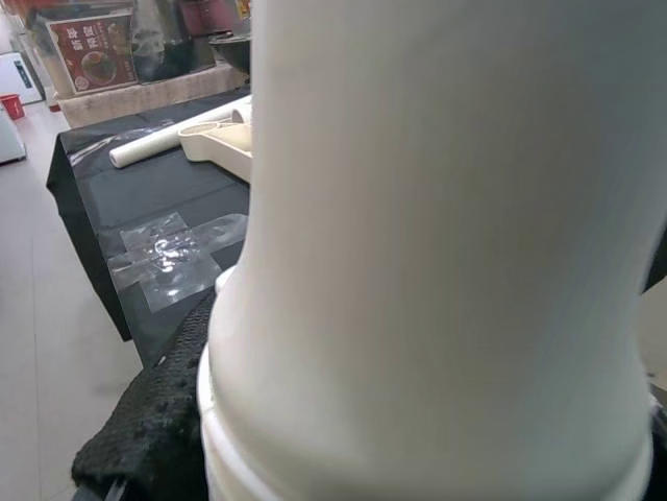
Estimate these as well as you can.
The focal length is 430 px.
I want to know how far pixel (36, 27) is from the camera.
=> 1174 millimetres
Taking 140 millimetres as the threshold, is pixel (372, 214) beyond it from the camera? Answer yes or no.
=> No
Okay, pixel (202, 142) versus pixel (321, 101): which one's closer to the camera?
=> Pixel (321, 101)
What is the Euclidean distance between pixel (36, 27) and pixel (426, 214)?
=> 1514 millimetres
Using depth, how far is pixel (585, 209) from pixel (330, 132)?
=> 44 millimetres
